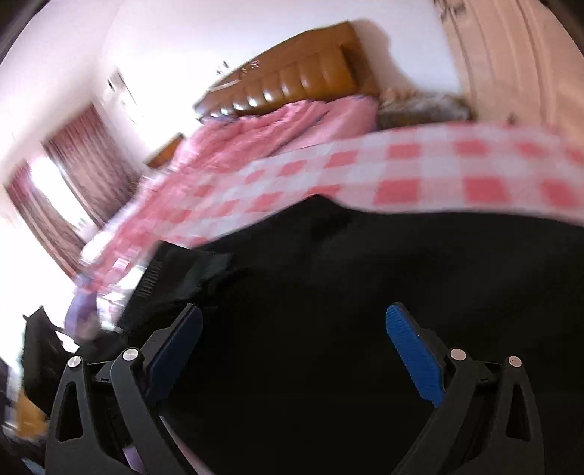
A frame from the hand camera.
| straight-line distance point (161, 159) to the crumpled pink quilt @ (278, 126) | 115.5 inches |
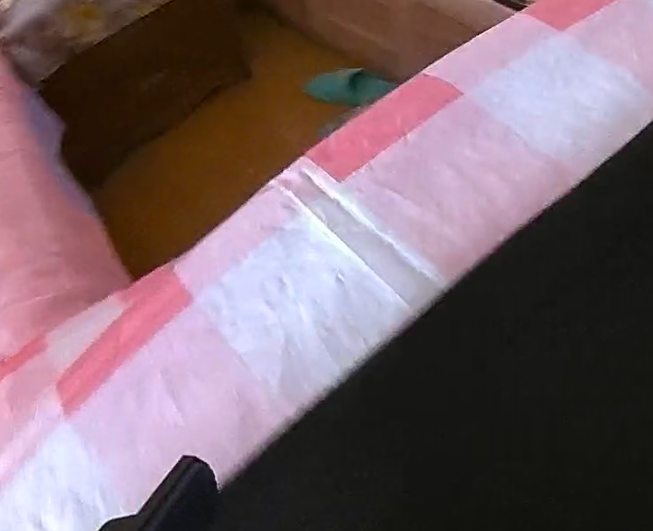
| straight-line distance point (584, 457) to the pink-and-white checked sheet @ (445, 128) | 4.1 inches |
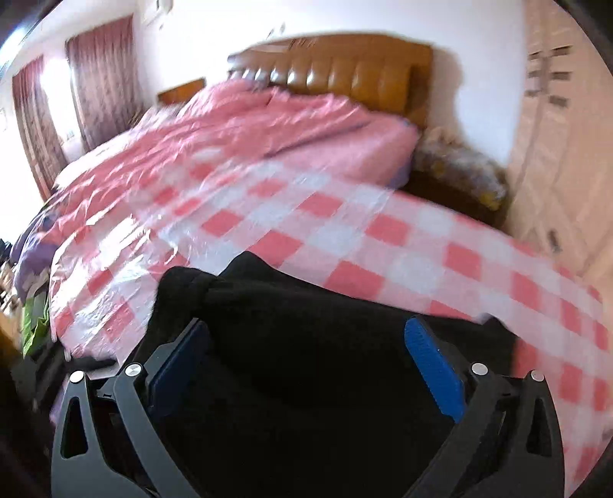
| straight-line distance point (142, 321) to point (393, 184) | 39.7 inches |
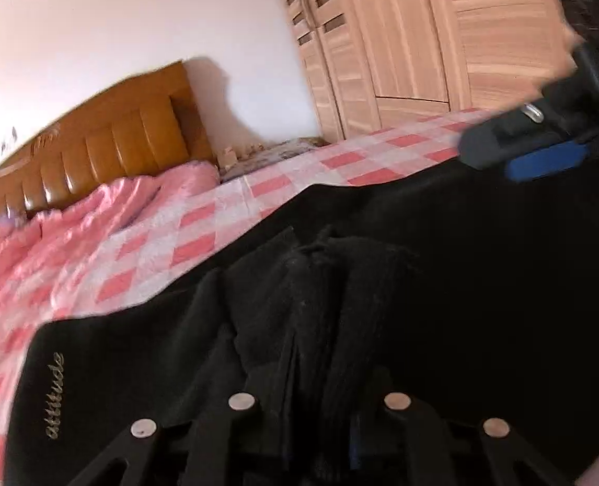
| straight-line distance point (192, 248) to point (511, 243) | 12.7 inches |
